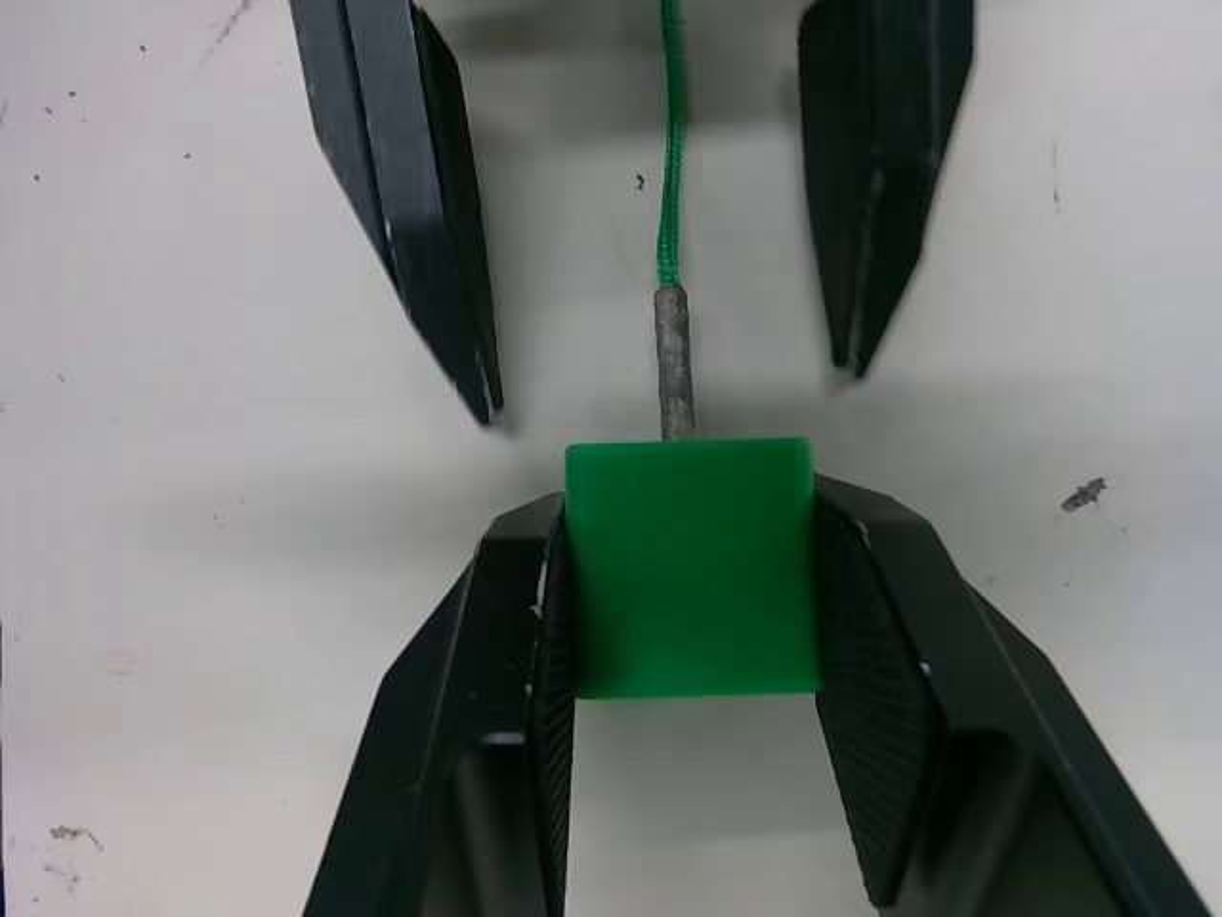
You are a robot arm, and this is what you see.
### I'd like to know the width of the dark green block. Tell me briefly.
A gripper closing on the dark green block needs an opening of about 0.026 m.

### i need the depth for the dark green block
Tell me briefly.
Looking through the camera, the dark green block is about 0.081 m away.

